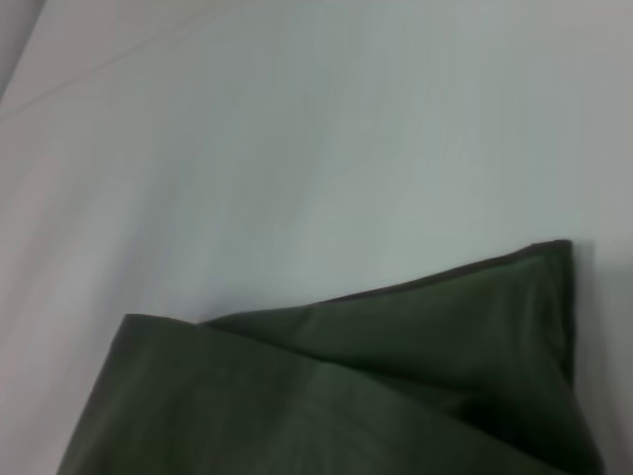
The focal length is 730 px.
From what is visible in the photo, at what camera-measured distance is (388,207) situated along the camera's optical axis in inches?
12.93

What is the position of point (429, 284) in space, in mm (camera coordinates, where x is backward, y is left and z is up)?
(-290, -45, -18)

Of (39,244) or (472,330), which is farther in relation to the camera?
(39,244)

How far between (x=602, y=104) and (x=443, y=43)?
0.103 meters

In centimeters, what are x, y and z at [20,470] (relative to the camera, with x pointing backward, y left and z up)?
(-46.2, 18.2, -14.3)

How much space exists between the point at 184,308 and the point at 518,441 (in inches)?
9.03

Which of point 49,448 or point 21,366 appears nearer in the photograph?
point 49,448

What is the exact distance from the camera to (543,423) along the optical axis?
0.732ft

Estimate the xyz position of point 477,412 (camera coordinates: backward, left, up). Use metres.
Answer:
(-0.237, -0.051, -0.056)

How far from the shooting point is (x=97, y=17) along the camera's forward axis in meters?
0.783

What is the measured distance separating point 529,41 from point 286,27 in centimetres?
20.2

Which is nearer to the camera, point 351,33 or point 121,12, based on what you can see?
point 351,33

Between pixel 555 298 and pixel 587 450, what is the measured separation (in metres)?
0.048

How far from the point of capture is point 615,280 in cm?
23.8

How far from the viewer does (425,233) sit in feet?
1.004

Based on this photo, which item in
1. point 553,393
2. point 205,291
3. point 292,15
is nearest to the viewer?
point 553,393

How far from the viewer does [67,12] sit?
0.876m

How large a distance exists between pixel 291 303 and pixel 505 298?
12.6cm

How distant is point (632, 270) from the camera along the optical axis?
23.6cm

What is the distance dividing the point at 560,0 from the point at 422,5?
0.086 metres

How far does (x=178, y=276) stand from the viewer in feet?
1.410

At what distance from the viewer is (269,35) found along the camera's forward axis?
48.5cm

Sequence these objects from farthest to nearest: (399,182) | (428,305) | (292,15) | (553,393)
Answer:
(292,15) → (399,182) → (428,305) → (553,393)
